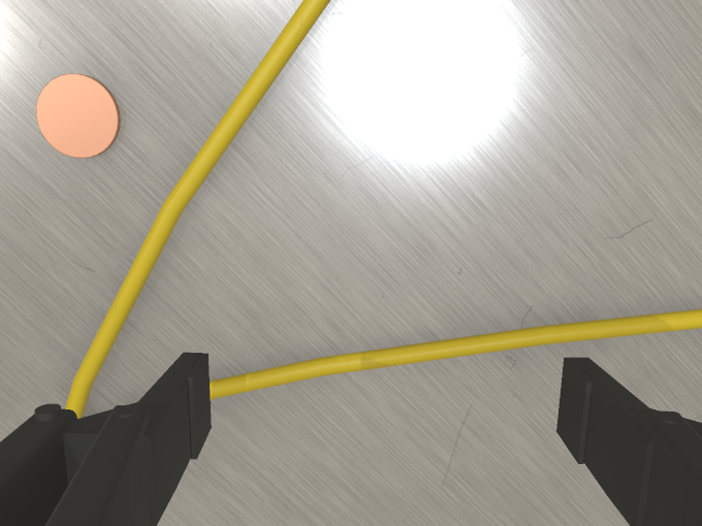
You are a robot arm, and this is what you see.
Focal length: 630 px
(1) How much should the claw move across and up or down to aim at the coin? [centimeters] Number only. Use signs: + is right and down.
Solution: -8.0, -6.9
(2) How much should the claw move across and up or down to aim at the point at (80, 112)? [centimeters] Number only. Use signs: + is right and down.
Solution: -7.9, -7.0
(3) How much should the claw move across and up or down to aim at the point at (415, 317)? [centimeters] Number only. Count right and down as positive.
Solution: 1.0, -1.4
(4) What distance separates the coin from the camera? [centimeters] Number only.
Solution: 16.3
